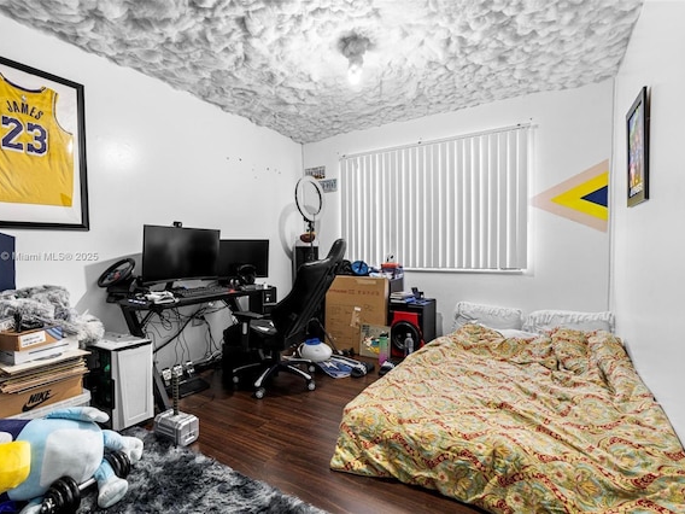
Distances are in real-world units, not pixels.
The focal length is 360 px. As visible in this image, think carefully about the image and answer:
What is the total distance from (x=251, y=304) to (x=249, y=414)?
1211 mm

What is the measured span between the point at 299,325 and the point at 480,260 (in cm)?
209

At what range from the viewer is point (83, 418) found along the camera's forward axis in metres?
1.54

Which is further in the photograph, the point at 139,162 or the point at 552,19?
the point at 139,162

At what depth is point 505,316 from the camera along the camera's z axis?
3445 millimetres

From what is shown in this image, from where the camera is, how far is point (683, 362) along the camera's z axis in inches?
57.3

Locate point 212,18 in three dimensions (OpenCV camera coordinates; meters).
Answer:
(-0.79, -1.45, 2.16)

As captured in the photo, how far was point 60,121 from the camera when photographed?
7.50 feet

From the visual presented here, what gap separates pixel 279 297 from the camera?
14.1 feet

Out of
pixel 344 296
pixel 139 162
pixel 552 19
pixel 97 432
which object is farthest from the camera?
pixel 344 296

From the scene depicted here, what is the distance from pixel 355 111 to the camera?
3.75 metres

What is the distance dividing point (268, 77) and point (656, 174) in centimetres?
265

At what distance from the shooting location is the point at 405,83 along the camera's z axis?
3138 mm

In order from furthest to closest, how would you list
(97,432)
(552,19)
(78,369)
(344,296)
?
1. (344,296)
2. (552,19)
3. (78,369)
4. (97,432)

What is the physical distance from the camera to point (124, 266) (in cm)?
253

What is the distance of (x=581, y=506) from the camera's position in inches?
51.9

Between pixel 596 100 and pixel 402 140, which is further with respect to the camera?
pixel 402 140

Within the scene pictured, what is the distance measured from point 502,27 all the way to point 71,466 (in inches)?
129

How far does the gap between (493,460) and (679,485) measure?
58 cm

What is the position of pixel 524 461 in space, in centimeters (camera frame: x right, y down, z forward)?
(72, 81, 145)

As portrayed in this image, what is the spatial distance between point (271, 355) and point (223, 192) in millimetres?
1698

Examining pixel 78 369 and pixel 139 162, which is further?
pixel 139 162

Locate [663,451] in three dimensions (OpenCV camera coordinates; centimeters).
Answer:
(121, 74, 140)
